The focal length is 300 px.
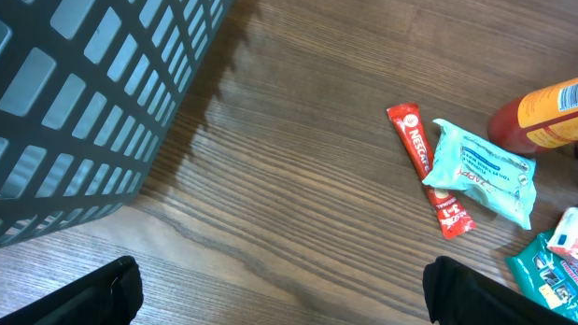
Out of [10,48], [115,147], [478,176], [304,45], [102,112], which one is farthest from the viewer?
[304,45]

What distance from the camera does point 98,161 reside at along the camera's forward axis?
0.205m

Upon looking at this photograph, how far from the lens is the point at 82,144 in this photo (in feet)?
0.586

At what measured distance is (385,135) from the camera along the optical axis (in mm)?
339

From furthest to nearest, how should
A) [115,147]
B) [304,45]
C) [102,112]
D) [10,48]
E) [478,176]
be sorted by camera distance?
1. [304,45]
2. [478,176]
3. [115,147]
4. [102,112]
5. [10,48]

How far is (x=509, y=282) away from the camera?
0.320m

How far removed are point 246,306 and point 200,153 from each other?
0.540ft

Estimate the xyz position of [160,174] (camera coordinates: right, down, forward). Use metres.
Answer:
(-0.136, 0.012, 0.318)

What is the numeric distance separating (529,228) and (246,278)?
294mm

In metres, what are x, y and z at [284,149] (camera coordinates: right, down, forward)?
(-0.005, -0.014, 0.330)

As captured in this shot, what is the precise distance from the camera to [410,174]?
333 mm

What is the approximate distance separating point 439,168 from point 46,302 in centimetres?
32.0

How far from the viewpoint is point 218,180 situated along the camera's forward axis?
12.62 inches

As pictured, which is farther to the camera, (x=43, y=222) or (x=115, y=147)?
(x=115, y=147)

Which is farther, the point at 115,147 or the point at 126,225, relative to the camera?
the point at 126,225

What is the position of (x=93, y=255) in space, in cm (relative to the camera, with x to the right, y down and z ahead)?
(-19.7, 9.4, 30.2)

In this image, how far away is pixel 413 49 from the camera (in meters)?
0.358

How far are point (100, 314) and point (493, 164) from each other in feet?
1.149

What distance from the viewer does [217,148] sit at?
0.326 m

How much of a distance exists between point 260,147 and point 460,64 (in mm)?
257

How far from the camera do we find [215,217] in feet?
1.032

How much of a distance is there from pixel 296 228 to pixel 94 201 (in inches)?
7.22

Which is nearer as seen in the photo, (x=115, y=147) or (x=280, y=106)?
(x=115, y=147)
